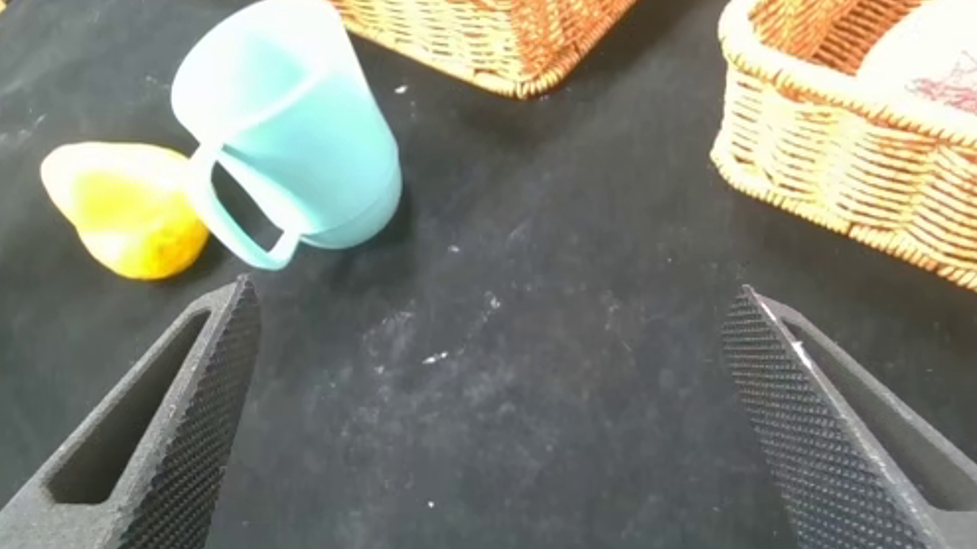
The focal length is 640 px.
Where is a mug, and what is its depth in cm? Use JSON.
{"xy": [275, 105], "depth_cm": 24.9}
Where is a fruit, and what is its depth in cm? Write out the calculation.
Position in the image: (113, 180)
Edges: (106, 143), (147, 279)
Span in pixels = √((147 - 106)² + (279 - 143)²) = 142 px
Real span ≈ 7.1 cm
Distance = focal length × real span / span in pixels = 640 × 7.1 / 142 = 32.0 cm
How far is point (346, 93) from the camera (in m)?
0.268
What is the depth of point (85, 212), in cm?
31.5
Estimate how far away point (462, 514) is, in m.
0.249
